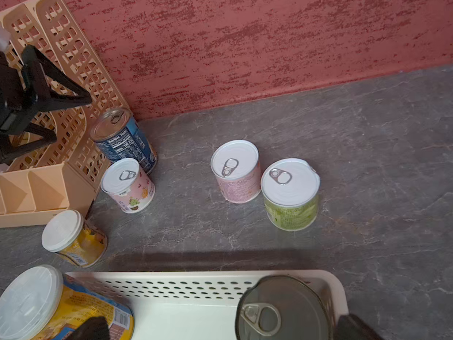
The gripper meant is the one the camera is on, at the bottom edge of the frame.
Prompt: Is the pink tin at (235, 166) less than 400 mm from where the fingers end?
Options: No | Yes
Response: Yes

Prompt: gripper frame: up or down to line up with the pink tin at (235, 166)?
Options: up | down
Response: down

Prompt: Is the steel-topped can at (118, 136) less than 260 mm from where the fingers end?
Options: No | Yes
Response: No

